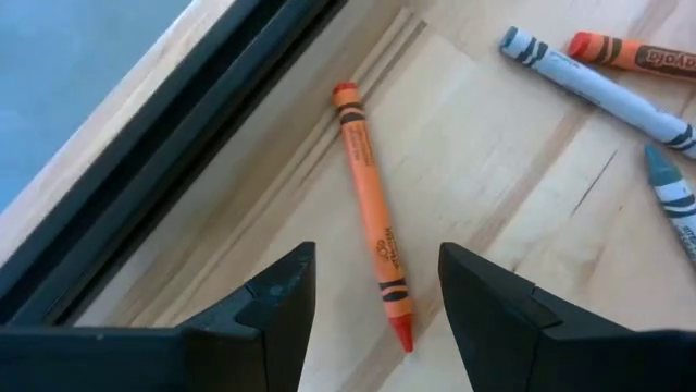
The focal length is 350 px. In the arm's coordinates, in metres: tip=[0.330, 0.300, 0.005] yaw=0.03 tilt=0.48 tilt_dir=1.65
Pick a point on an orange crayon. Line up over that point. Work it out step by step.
Orange crayon: pixel (372, 219)
Going straight down, the gripper lands at: (382, 259)
Offset right in the picture ~ -0.003 m
Offset up in the picture ~ 0.013 m
Picture right, in the arm's axes = (cos(yaw), sin(yaw)) = (cos(0.03), sin(0.03)) = (1.000, 0.030)
Picture up, in the arm's axes = (-sin(yaw), cos(yaw)) = (-0.030, 1.000)
Move = offset right * picture right + offset up * picture up = -0.003 * (1.000, 0.030) + 0.013 * (-0.030, 1.000) = (-0.003, 0.013) m
New position = tip + move = (0.330, 0.300) + (-0.003, 0.013) = (0.327, 0.313) m
Distance to move = sqrt((-0.003)**2 + 0.013**2) = 0.013 m
Lined up before the move (within 0.02 m)? 0.013 < 0.02, so yes
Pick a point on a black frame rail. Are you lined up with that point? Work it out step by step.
Black frame rail: pixel (143, 163)
Going straight down, the gripper lands at: (382, 259)
Offset right in the picture ~ -0.068 m
Offset up in the picture ~ 0.027 m
Picture right, in the arm's axes = (cos(yaw), sin(yaw)) = (cos(0.03), sin(0.03)) = (1.000, 0.030)
Picture up, in the arm's axes = (-sin(yaw), cos(yaw)) = (-0.030, 1.000)
Move = offset right * picture right + offset up * picture up = -0.068 * (1.000, 0.030) + 0.027 * (-0.030, 1.000) = (-0.069, 0.025) m
New position = tip + move = (0.330, 0.300) + (-0.069, 0.025) = (0.261, 0.325) m
Distance to move = sqrt((-0.069)**2 + 0.025**2) = 0.073 m
Lined up (within 0.02 m)? 0.073 >= 0.02, so no
